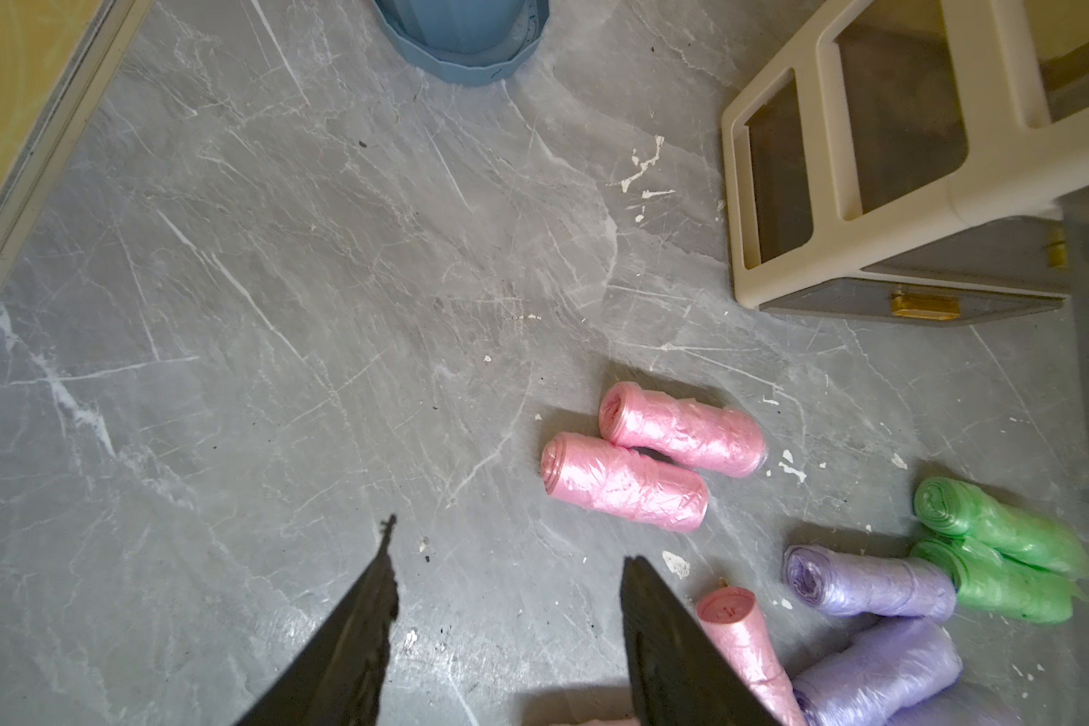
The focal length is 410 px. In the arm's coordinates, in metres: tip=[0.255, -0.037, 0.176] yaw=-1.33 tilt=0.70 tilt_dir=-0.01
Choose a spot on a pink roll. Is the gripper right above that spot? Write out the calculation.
Pink roll: at (600, 476)
Where the gripper would land: (450, 490)
Gap right in the image ≈ 0.086 m
Gap up in the image ≈ 0.009 m
Image right, in the arm's axes = (cos(yaw), sin(yaw)) = (cos(-1.33), sin(-1.33)) = (0.238, -0.971)
Image up, in the arm's axes = (-sin(yaw), cos(yaw)) = (0.971, 0.238)
Move = gap right · image right + gap up · image up = 0.086 · (0.238, -0.971) + 0.009 · (0.971, 0.238) = (0.029, -0.081) m
New position = tip + move = (0.255, -0.037) + (0.029, -0.081) = (0.284, -0.118) m
Distance to move = √(0.029² + (-0.081)²) = 0.086 m
Lined up (within 0.02 m)? 0.086 ≥ 0.02, so no
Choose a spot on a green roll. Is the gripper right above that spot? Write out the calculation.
Green roll: at (956, 507)
Where the gripper would land: (450, 490)
Gap right in the image ≈ 0.356 m
Gap up in the image ≈ -0.018 m
Image right, in the arm's axes = (cos(yaw), sin(yaw)) = (cos(-1.33), sin(-1.33)) = (0.238, -0.971)
Image up, in the arm's axes = (-sin(yaw), cos(yaw)) = (0.971, 0.238)
Move = gap right · image right + gap up · image up = 0.356 · (0.238, -0.971) + (-0.018) · (0.971, 0.238) = (0.067, -0.350) m
New position = tip + move = (0.255, -0.037) + (0.067, -0.350) = (0.322, -0.387) m
Distance to move = √(0.067² + (-0.350)²) = 0.356 m
Lined up (within 0.02 m)? 0.356 ≥ 0.02, so no
